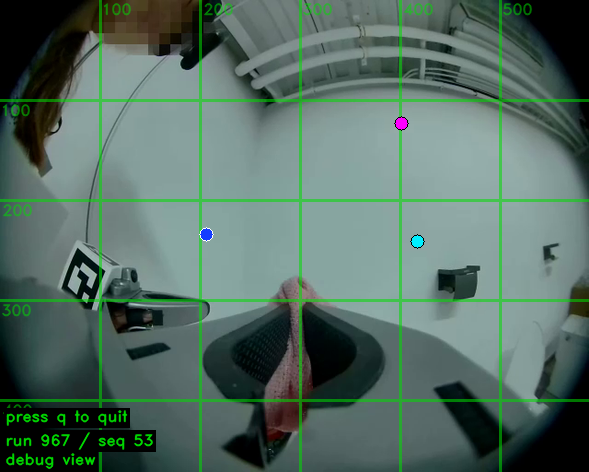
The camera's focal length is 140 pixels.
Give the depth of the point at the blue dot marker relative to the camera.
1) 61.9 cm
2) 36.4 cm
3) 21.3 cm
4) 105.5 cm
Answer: 1)
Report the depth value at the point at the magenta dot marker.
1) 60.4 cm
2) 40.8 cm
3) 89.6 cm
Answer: 1)
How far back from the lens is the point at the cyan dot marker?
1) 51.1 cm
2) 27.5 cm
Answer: 1)
